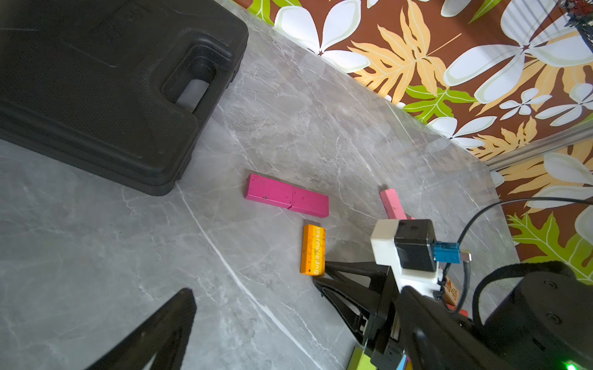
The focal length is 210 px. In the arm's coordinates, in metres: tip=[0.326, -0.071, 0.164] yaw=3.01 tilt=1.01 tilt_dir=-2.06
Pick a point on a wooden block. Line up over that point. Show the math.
Wooden block: pixel (450, 289)
Going straight down, the gripper lands at: (223, 294)
Error right in the picture ≈ 0.390 m
Error up in the picture ≈ 0.001 m
Picture right, in the arm's axes = (cos(yaw), sin(yaw)) = (cos(3.01), sin(3.01)) = (-0.991, 0.131)
Picture up, in the arm's axes = (-sin(yaw), cos(yaw)) = (-0.131, -0.991)
Move = error right · picture right + error up · picture up = 0.390 · (-0.991, 0.131) + 0.001 · (-0.131, -0.991) = (-0.387, 0.050) m
New position = tip + move = (0.326, -0.071) + (-0.387, 0.050) = (-0.061, -0.021) m
Length of the move = √((-0.387)² + 0.050²) = 0.390 m
Already lined up (within 0.02 m)? 0.390 ≥ 0.02, so no
